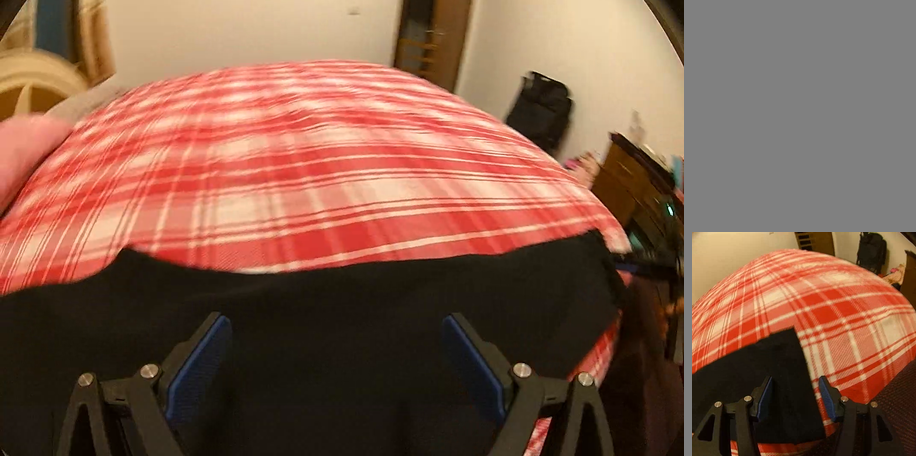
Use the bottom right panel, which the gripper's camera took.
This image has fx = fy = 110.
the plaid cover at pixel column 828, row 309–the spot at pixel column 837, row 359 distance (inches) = 3
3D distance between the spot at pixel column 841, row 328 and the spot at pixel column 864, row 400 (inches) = 4
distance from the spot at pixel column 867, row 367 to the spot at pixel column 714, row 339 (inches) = 12
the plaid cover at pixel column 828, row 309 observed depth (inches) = 6
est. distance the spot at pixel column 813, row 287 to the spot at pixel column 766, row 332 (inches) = 5
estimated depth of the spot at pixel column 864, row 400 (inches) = 4
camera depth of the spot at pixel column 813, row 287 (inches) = 8
